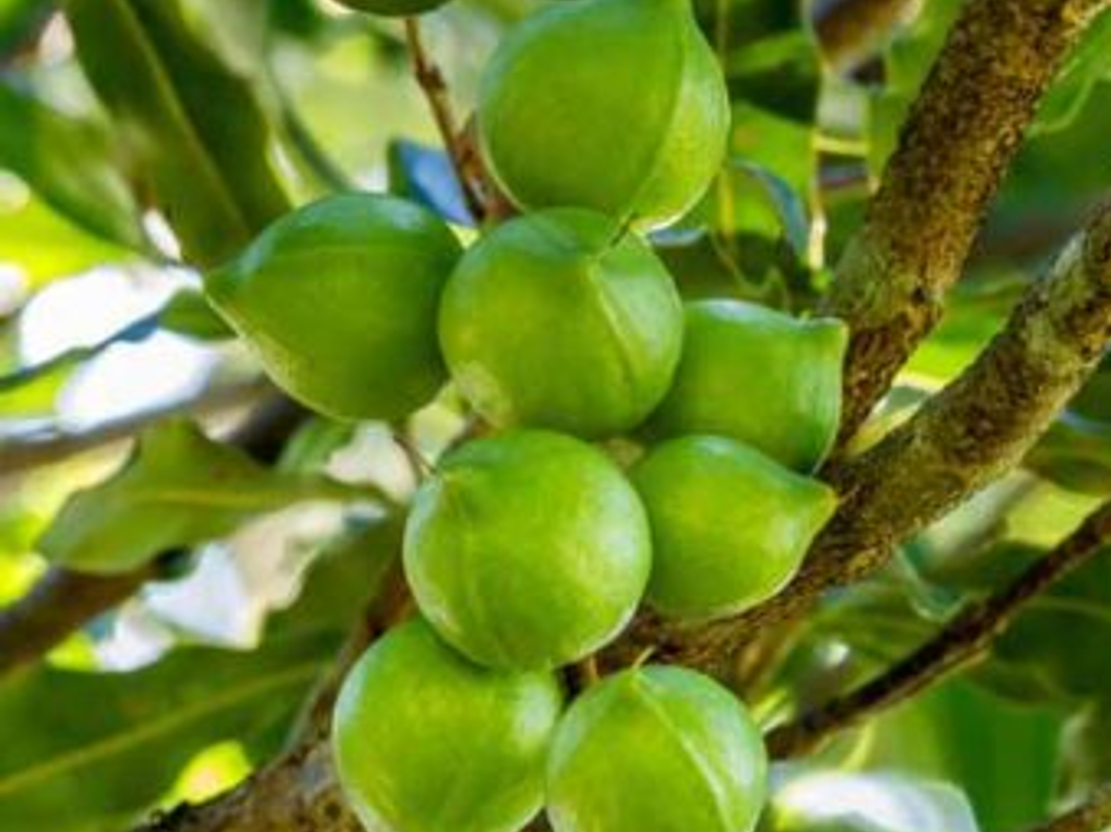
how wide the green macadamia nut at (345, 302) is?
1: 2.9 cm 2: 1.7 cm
1
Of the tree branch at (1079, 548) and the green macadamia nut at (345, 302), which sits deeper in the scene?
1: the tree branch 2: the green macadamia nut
1
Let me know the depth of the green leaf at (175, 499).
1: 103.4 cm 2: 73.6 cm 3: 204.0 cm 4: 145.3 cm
2
